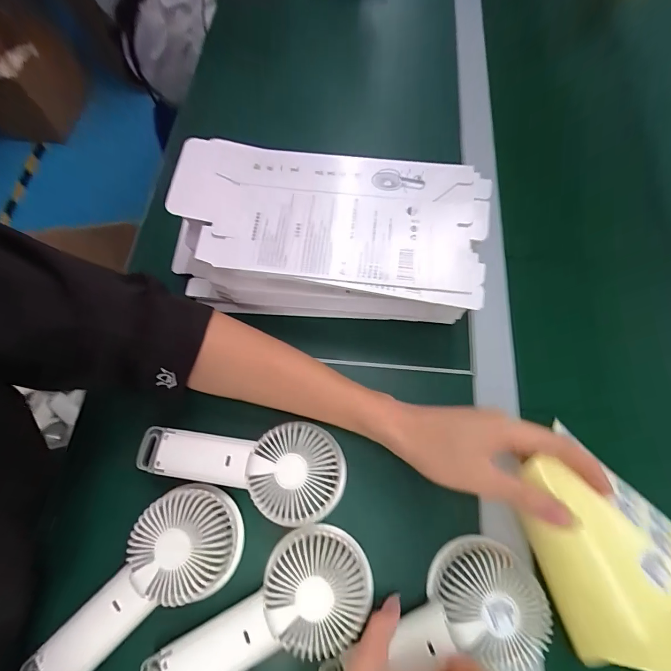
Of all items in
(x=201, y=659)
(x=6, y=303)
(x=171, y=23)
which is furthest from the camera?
(x=171, y=23)

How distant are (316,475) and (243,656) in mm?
139

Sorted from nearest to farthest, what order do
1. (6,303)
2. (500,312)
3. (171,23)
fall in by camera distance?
(6,303)
(500,312)
(171,23)

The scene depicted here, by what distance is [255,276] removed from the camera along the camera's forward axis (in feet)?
1.181

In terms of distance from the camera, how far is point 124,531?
32.7 centimetres

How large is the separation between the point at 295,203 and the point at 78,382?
24.5cm

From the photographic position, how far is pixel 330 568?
0.949 ft

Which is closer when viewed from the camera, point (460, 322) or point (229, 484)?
point (229, 484)

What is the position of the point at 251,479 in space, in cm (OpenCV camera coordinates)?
(-7.2, 12.4, 31.1)

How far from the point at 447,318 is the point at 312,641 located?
30.2 cm

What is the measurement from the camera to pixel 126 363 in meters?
0.299

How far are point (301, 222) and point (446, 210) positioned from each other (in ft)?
0.456

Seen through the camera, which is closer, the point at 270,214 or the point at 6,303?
the point at 6,303

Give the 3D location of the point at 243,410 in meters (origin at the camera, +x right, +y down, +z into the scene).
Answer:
(-0.089, 0.073, 0.351)

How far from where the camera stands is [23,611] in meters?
0.261

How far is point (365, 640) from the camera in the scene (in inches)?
10.55

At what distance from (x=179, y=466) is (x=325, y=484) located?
0.430 ft

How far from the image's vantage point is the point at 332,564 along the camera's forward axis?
0.958ft

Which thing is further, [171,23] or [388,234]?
[171,23]

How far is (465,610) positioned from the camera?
276 mm

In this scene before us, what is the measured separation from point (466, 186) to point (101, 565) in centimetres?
47.8

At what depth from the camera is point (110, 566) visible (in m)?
0.317

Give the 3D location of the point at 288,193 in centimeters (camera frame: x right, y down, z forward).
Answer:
(-4.7, -14.1, 36.2)
